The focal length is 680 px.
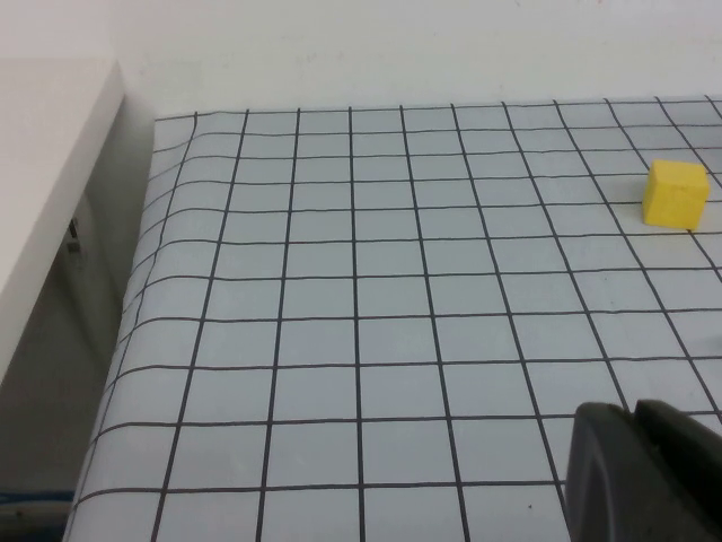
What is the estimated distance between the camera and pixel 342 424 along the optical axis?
1.310 ft

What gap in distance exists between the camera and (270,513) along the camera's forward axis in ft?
1.164

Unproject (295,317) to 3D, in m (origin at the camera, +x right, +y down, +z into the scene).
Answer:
(-0.047, 0.027, 0.467)

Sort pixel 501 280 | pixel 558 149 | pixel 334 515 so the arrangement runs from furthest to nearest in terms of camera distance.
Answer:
1. pixel 558 149
2. pixel 501 280
3. pixel 334 515

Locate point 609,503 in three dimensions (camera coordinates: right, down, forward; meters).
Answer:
(0.031, 0.028, 0.087)

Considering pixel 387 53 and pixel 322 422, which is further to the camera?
pixel 387 53

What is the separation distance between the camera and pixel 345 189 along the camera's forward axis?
0.595 m

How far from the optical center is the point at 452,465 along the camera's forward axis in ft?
1.244

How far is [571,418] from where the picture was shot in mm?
404

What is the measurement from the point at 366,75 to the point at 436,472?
444 millimetres

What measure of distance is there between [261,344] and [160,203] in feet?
0.658

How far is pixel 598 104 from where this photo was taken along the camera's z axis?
28.35 inches

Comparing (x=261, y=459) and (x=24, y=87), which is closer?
(x=261, y=459)

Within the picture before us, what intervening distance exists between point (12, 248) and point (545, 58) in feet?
1.690

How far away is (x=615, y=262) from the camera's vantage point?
0.515 m

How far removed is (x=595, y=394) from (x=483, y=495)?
0.104 m

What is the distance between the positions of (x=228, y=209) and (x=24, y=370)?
0.357m

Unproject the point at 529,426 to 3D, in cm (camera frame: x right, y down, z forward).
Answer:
(9.6, 8.6, 39.9)

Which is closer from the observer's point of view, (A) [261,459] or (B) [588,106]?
(A) [261,459]

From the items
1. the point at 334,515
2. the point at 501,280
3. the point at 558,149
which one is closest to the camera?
the point at 334,515

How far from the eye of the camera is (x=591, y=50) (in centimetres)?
68.7

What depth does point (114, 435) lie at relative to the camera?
39.2cm

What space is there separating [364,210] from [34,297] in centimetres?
25.5
